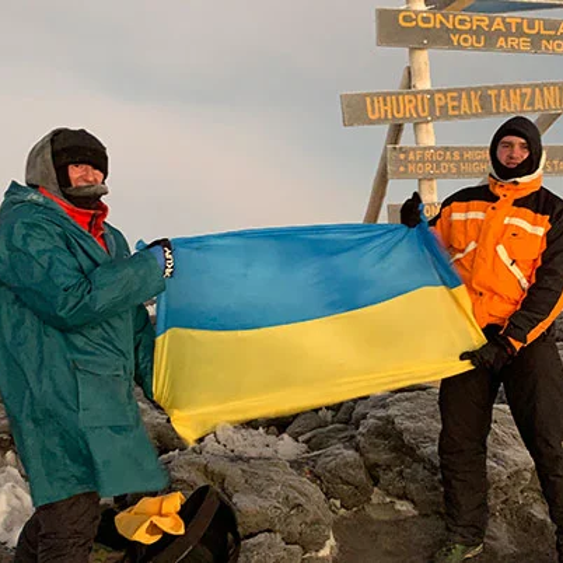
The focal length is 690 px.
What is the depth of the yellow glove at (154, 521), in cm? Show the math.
Endpoints: (114, 521), (181, 509)
Real size ≈ 30.0 cm
Size in the image = √((181 - 114)² + (521 - 509)²) = 68 px
Depth = focal length × real size / size in the image = 690 × 30.0 / 68 = 304.4 cm
